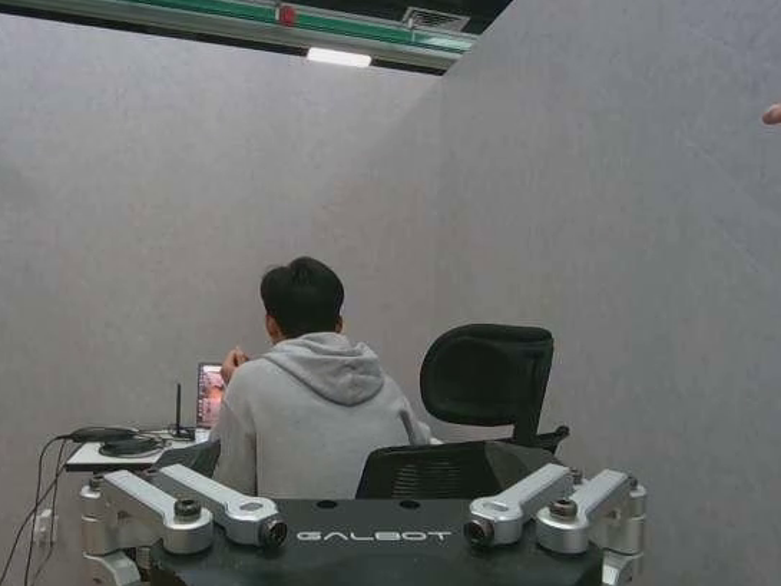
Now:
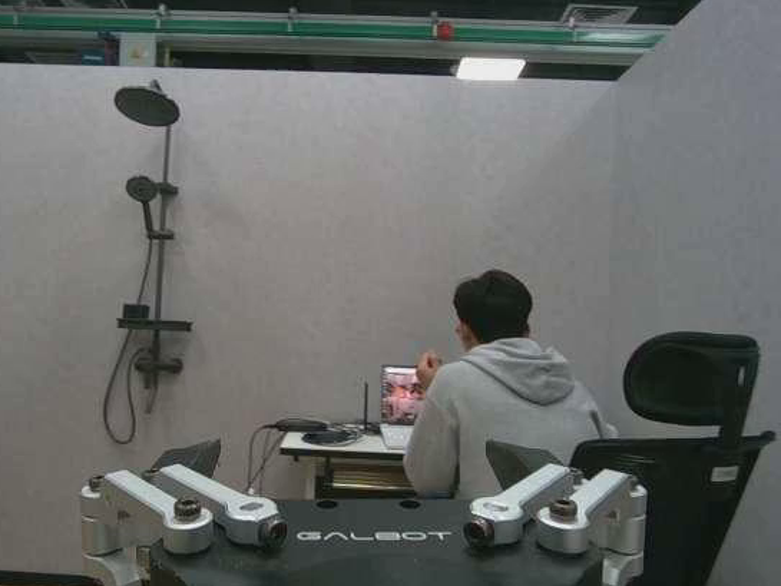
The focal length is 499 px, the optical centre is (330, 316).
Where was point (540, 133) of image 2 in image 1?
[369, 123]
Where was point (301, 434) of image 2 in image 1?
[98, 445]
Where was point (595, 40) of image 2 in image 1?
[432, 44]
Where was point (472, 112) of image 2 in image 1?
[300, 95]
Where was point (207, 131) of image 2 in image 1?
out of view
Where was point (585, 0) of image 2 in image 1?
[423, 5]
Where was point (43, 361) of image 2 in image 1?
out of view
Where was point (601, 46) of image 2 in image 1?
[437, 50]
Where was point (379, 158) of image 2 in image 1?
[200, 135]
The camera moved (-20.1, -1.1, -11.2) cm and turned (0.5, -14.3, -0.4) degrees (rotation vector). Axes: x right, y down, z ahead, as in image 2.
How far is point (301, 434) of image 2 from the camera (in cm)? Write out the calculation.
Same point in image 1: (98, 445)
Lens distortion: small
Without the rotation = (98, 445) rotated by (-0.5, 14.3, 0.4) degrees = (235, 438)
Parallax in x = 235 - 301 = -66 px
Pixels from centre = 235 - 330 = -95 px
Depth = (focal length × move right - pixels from centre × move ahead) / parallax = (499 × (-20.1) - (-95) × (-11.2)) / (-66) = (-10029.9 - 1064) / (-66) = -11093.9 / (-66) = 168.1 cm
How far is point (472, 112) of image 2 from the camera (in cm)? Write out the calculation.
Same point in image 1: (300, 95)
Lens distortion: small
Without the rotation = (300, 95) rotated by (-0.5, 14.3, 0.4) degrees = (427, 97)
Parallax in x = 427 - 472 = -45 px
Pixels from centre = 427 - 330 = 97 px
Depth = (focal length × move right - pixels from centre × move ahead) / parallax = (499 × (-20.1) - 97 × (-11.2)) / (-45) = (-10029.9 - (-1086.4)) / (-45) = -8943.5 / (-45) = 198.7 cm
